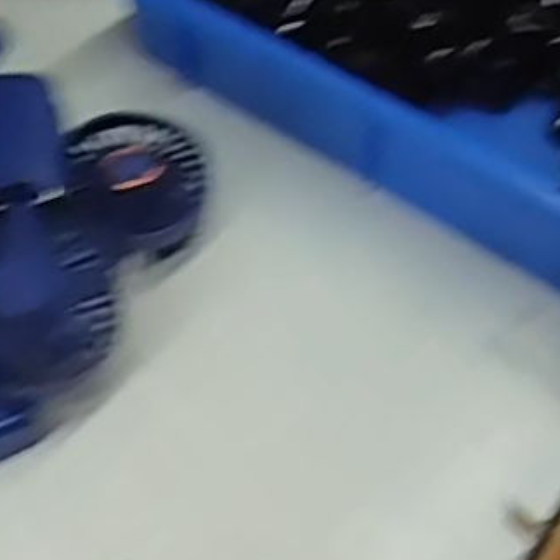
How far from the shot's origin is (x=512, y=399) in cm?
52.3

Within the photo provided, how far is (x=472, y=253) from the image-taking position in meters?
0.575

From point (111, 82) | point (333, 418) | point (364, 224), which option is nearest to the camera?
point (333, 418)

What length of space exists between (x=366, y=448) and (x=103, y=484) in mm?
132

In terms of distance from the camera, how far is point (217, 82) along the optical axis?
0.641 metres

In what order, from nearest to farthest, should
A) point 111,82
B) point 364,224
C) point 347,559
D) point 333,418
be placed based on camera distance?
point 347,559, point 333,418, point 364,224, point 111,82

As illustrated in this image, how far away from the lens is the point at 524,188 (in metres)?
0.514

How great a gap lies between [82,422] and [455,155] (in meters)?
0.241

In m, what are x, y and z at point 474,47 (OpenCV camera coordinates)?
(0.128, -0.153, 0.639)

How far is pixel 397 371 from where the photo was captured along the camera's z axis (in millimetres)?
545

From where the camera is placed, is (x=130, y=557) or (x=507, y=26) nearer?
(x=130, y=557)

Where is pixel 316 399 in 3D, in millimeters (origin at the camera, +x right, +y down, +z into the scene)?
(20, 65, 541)

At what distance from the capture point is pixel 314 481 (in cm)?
49.8

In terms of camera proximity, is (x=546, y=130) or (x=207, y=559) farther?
(x=546, y=130)

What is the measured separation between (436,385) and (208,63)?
0.255 m

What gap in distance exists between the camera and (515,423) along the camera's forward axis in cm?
51.1

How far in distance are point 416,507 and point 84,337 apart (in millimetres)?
181

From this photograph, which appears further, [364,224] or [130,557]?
[364,224]

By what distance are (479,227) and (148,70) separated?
25.9 centimetres

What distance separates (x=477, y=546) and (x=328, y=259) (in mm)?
199

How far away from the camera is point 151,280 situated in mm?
589

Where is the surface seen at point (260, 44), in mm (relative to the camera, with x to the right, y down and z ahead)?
(-11, -140, 588)

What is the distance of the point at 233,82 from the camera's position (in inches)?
24.84
